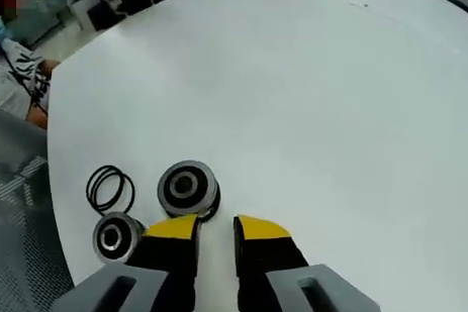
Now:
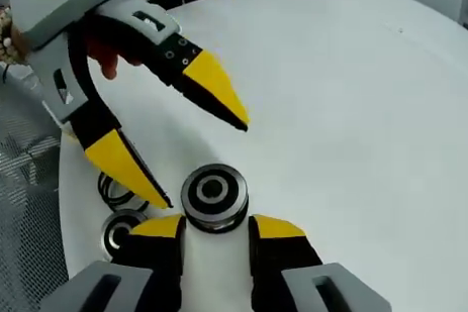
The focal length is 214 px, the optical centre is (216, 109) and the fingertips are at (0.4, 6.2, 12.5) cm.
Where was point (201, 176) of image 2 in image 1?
[173, 173]
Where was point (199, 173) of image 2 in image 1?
[172, 171]
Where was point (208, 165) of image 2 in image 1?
[180, 162]
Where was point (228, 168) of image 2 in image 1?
[199, 163]
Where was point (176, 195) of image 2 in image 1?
[154, 193]
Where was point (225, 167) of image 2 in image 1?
[194, 163]
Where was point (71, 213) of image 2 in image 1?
[66, 223]
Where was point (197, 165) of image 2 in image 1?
[171, 163]
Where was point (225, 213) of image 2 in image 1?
[196, 206]
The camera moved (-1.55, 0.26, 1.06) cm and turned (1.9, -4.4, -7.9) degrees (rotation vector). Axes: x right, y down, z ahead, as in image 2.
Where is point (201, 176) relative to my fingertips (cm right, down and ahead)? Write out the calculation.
In image 1: (173, 173)
Lens distortion: too large to triangulate
Estimated depth ~ 13.2 cm
Right of the camera = (x - centre x) * depth / focal length = (201 - 216) * 13.2 / 214 = -0.9 cm
Down from the camera = (y - centre y) * depth / focal length = (176 - 109) * 13.2 / 214 = 4.1 cm
From the fingertips = (right, down, depth) - fingertips = (-0.9, 4.1, 13.2) - (0.4, 6.2, 12.5) = (-1.3, -2.1, 0.7) cm
Between the fingers? no
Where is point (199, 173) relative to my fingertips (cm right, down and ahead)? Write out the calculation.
In image 1: (172, 171)
Lens distortion: too large to triangulate
Estimated depth ~ 13.4 cm
Right of the camera = (x - centre x) * depth / focal length = (199 - 216) * 13.4 / 214 = -1.1 cm
Down from the camera = (y - centre y) * depth / focal length = (173 - 109) * 13.4 / 214 = 4.0 cm
From the fingertips = (right, down, depth) - fingertips = (-1.1, 4.0, 13.4) - (0.4, 6.2, 12.5) = (-1.5, -2.2, 0.9) cm
Between the fingers? no
